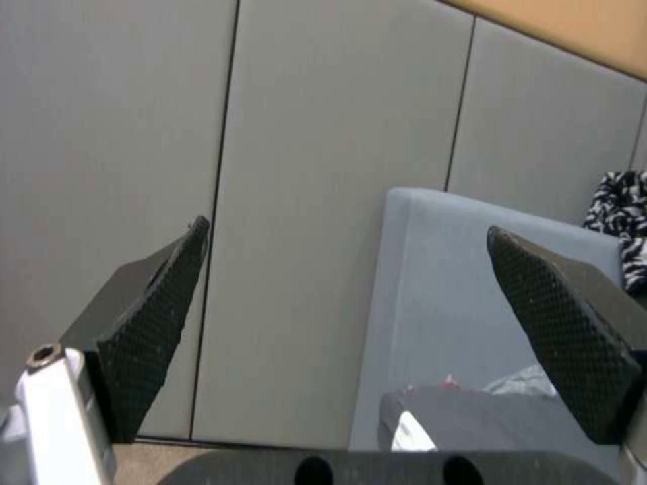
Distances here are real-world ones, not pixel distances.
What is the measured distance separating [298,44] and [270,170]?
0.711ft

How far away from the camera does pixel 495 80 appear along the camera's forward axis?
2.680 feet

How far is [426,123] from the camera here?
79.7 centimetres

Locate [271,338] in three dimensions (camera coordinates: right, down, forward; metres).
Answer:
(-0.123, 0.172, 0.790)

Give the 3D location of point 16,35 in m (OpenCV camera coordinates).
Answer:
(-0.588, -0.300, 0.633)

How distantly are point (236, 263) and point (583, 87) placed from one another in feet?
3.147

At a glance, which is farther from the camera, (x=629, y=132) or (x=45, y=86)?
(x=629, y=132)

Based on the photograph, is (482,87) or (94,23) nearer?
(94,23)

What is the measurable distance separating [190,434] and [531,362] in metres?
0.783

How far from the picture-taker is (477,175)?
0.838 m

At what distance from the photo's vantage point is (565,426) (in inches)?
22.40

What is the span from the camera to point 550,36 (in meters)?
0.824

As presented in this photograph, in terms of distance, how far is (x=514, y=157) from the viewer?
851 millimetres

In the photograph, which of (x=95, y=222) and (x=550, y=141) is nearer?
(x=95, y=222)

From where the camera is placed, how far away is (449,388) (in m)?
0.600

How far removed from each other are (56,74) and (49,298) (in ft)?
1.139

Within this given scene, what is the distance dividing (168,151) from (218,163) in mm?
104

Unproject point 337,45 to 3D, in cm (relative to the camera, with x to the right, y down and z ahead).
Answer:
(3.4, -33.4, 73.9)

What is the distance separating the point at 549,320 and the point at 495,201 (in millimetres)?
864

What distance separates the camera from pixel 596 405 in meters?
0.077

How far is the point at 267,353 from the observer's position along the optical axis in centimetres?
79.2
